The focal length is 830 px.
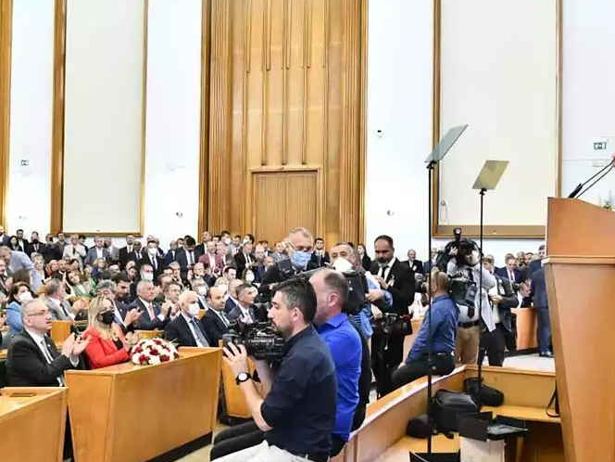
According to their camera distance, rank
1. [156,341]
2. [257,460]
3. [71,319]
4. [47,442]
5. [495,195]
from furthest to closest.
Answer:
1. [495,195]
2. [71,319]
3. [156,341]
4. [47,442]
5. [257,460]

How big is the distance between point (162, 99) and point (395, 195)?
4.54m

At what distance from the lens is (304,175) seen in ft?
47.6

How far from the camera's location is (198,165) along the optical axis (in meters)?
14.6

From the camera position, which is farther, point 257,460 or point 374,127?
point 374,127

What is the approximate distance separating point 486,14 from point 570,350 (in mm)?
11466

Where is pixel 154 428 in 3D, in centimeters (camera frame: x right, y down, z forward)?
(-96, 124, 511)

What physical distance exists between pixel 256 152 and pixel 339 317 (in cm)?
1148

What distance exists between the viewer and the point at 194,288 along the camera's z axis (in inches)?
331

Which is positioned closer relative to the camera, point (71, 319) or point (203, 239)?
point (71, 319)

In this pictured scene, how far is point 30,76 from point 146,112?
2792 millimetres

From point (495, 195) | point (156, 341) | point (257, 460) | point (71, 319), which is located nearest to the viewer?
point (257, 460)

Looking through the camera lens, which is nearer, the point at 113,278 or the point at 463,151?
the point at 113,278

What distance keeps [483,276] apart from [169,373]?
267cm

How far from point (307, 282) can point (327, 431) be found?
1.86 feet

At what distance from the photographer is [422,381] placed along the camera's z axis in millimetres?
5255

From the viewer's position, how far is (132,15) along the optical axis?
599 inches

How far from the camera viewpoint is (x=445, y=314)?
223 inches

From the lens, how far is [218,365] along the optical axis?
6.02 meters

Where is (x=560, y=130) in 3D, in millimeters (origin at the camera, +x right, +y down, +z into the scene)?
(3777, -1501, 12927)

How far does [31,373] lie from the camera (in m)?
4.51

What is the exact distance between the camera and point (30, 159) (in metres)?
15.8

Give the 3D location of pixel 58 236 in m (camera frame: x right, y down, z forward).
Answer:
(-4.51, 0.09, 14.73)
